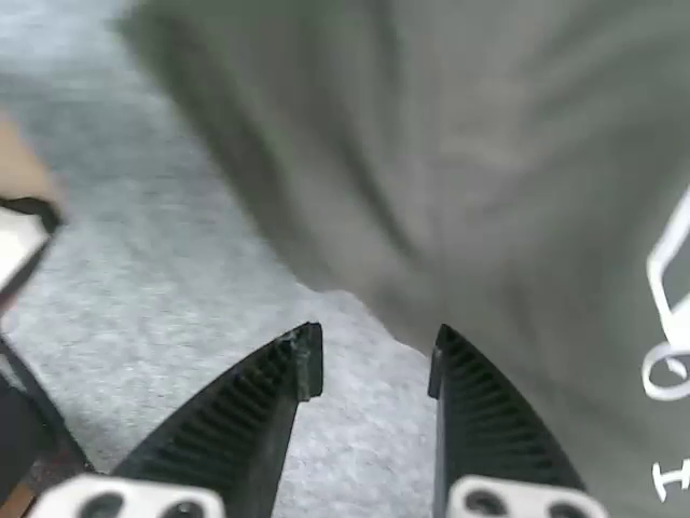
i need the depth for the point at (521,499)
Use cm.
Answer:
Approx. 7.2 centimetres.
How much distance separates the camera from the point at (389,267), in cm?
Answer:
Approx. 18.8 centimetres.
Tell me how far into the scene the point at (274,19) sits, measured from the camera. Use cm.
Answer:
Approx. 15.0 centimetres.
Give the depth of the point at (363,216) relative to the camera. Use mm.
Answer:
Approx. 179 millimetres.
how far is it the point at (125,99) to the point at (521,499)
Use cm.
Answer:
Approx. 16.1 centimetres.
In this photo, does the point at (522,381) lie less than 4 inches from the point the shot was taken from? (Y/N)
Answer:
N.
